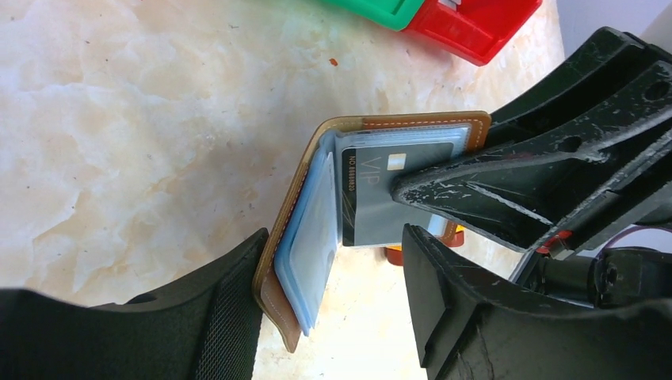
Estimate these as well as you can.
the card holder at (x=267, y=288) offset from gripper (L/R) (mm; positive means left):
+25
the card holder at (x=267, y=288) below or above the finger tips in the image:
below
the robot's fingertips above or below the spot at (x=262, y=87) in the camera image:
below
